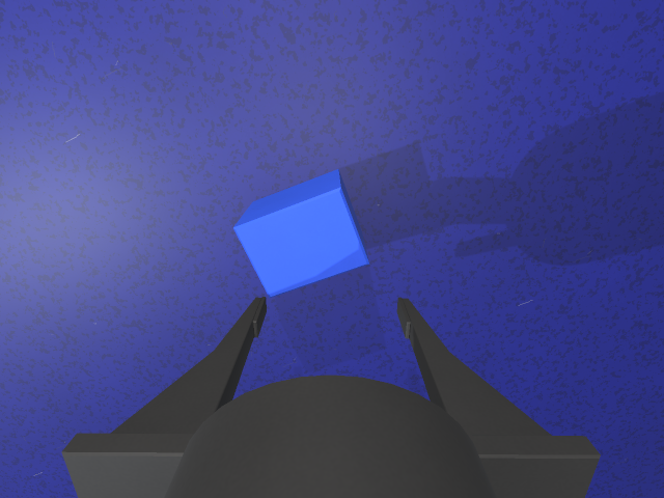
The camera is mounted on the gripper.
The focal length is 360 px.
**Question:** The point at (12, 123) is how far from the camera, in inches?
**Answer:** 7 in

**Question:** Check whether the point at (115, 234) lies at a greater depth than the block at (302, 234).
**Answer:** Yes

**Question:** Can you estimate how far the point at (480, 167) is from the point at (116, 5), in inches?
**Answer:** 7 in

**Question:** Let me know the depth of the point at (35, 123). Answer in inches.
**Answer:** 7 in

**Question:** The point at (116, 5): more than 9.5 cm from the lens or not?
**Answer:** Yes

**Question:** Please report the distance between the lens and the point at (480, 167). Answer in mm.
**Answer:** 177 mm

